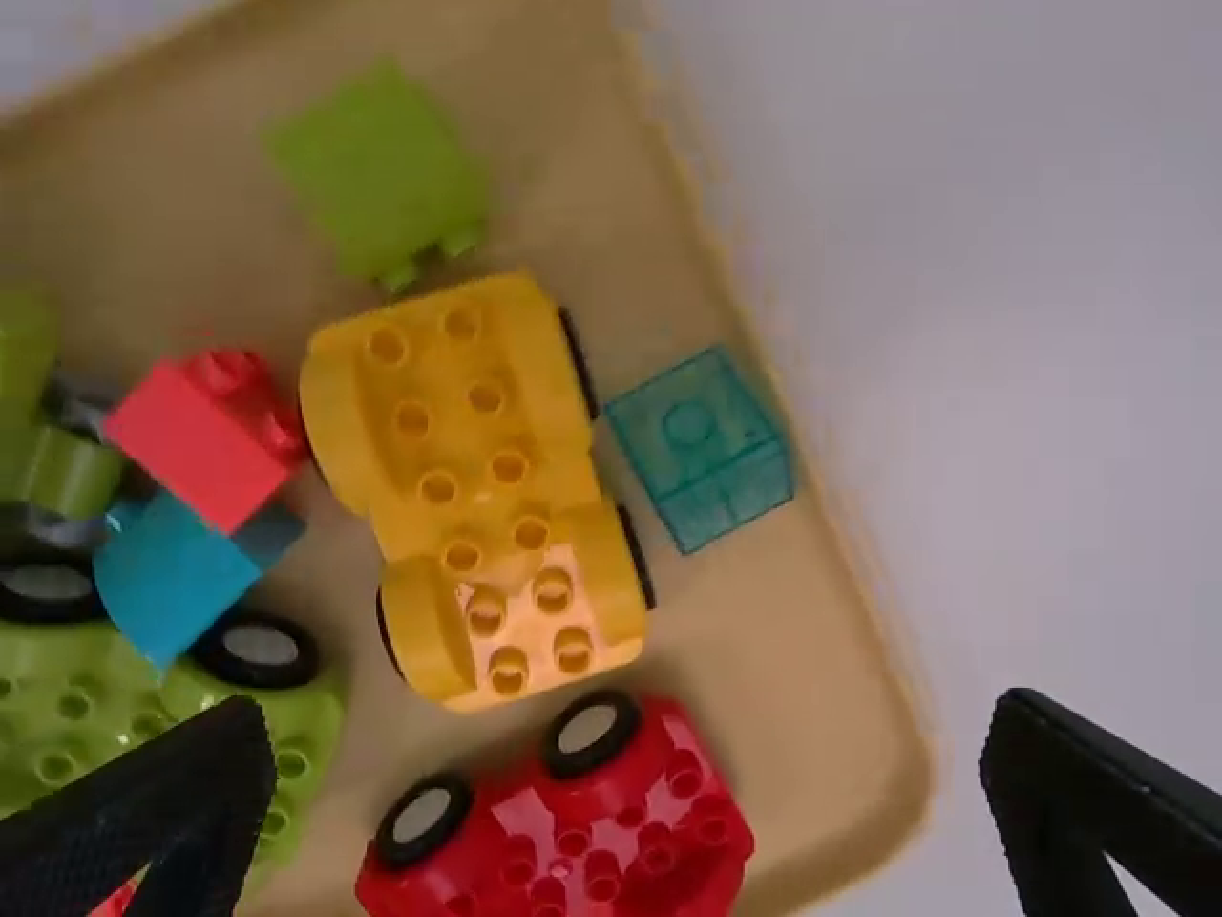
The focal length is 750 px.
Width-wise, the green brick at pixel (384, 169) comes in at 3.5 centimeters.
For the teal translucent brick at pixel (705, 446), the width is 3.7 centimeters.
The blue brick at pixel (182, 575) appears at a camera distance of 15.2 centimeters.
The red brick at pixel (201, 434) appears at a camera distance of 14.7 centimeters.
